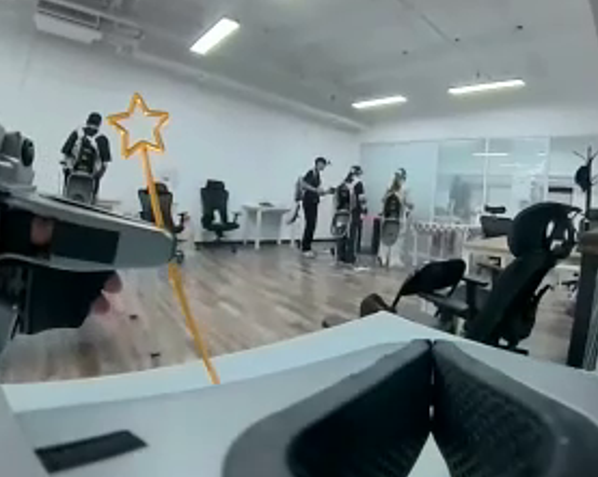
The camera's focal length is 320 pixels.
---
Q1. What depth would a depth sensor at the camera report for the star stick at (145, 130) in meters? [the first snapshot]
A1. 5.40 meters

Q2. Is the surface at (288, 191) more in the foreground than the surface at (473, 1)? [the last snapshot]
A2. no

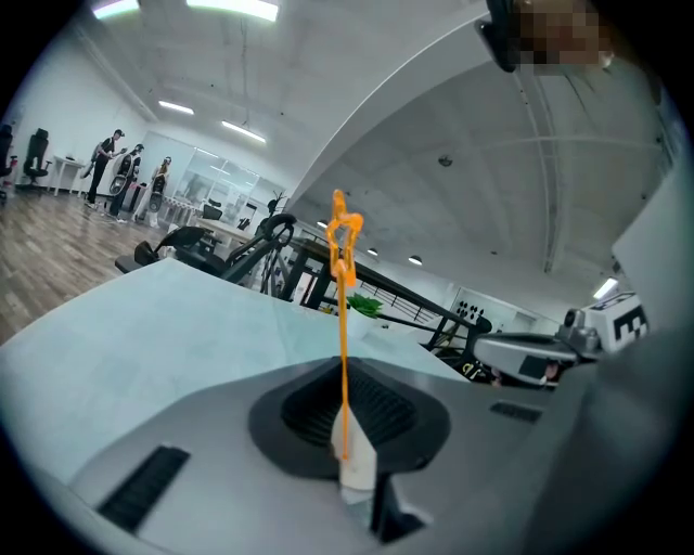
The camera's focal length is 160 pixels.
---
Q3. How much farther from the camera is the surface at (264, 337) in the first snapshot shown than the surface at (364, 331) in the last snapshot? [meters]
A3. 2.13 meters

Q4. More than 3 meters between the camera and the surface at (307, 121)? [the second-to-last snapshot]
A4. yes

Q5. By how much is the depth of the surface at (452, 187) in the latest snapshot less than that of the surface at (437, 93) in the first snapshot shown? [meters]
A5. 2.02 meters

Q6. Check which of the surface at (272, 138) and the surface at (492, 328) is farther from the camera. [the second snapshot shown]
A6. the surface at (272, 138)

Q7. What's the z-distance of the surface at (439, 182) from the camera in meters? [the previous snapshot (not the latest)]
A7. 4.92 meters

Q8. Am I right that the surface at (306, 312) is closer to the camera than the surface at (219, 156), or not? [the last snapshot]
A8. yes

